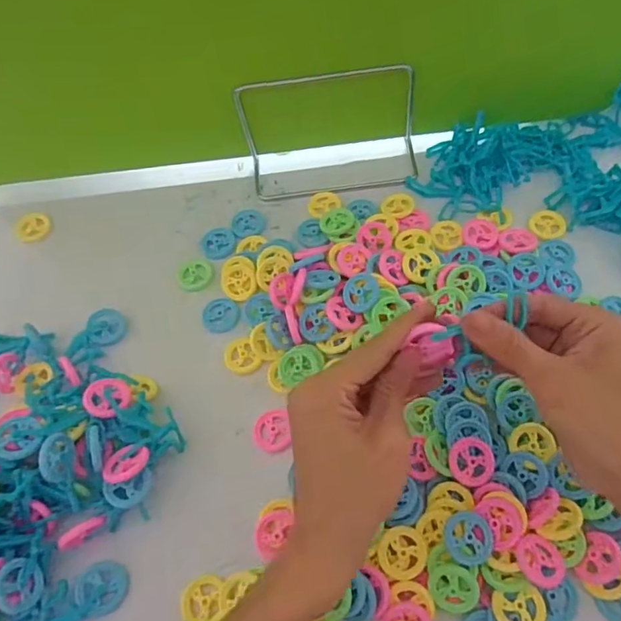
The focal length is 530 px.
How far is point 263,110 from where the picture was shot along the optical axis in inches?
20.04

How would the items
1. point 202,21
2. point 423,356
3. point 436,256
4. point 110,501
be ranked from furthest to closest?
point 202,21
point 436,256
point 110,501
point 423,356

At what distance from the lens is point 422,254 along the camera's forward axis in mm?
411

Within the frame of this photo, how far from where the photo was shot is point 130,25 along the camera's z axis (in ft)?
1.477

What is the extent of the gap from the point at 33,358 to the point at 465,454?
333 mm

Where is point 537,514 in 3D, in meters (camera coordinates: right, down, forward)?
(0.141, 0.126, 0.317)

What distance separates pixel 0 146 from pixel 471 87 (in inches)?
16.38

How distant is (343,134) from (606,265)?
0.898ft

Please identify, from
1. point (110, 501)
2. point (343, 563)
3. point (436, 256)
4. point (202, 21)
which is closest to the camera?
point (343, 563)

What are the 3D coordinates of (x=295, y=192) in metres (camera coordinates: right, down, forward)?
(-0.013, -0.108, 0.484)

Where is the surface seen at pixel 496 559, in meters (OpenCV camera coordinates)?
(0.112, 0.149, 0.309)

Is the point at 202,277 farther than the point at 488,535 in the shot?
Yes

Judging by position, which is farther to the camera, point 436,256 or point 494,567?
point 436,256

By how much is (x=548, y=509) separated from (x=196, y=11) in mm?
482

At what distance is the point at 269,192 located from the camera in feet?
1.599

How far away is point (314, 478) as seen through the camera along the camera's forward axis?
10.12 inches

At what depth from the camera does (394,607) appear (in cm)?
31.0

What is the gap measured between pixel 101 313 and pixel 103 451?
0.120m

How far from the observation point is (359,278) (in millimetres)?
397

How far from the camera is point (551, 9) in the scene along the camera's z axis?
42.3 centimetres

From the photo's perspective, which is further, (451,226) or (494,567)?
(451,226)

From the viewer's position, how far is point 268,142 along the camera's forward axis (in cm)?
52.1

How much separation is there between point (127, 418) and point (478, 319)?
24.5 centimetres
